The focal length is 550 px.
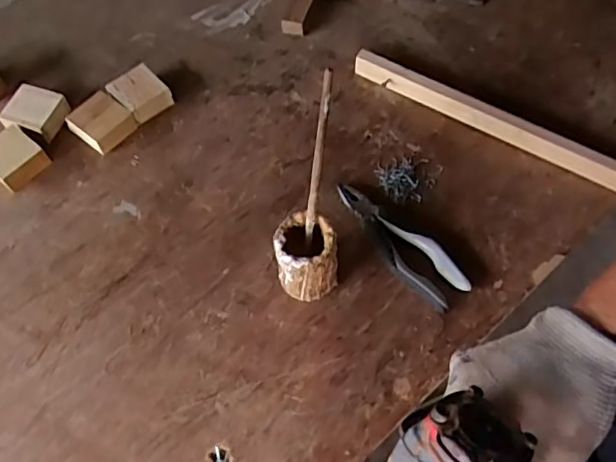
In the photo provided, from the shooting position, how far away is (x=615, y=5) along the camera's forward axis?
2.576 feet

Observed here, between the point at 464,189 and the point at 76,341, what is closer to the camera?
the point at 76,341

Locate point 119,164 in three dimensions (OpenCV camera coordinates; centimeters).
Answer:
(-24.0, -8.4, 70.8)

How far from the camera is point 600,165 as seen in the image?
2.120 feet

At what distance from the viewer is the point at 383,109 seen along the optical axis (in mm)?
740

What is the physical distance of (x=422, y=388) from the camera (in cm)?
56.9

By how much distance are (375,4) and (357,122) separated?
0.707 feet

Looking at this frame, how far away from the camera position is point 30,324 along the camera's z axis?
1.993 ft

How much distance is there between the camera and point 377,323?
1.992 feet

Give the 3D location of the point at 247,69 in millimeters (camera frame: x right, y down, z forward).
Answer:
(-85, -230, 786)

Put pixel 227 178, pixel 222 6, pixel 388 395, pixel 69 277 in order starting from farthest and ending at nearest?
pixel 222 6 → pixel 227 178 → pixel 69 277 → pixel 388 395

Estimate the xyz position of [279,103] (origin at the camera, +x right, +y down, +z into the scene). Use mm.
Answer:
(-38, -174, 749)

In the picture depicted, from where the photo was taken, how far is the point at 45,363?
589 mm

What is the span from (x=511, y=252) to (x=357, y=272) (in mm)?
183

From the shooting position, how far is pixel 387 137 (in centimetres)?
72.0

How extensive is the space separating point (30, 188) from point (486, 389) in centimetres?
59.1

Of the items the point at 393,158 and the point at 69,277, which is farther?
the point at 393,158

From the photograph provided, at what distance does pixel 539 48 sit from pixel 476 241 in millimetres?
317

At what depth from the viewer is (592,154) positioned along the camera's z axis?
0.65 metres

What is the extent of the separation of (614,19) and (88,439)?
0.86 metres

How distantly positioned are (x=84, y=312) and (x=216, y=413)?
0.622 ft

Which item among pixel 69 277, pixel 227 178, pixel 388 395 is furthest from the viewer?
pixel 227 178
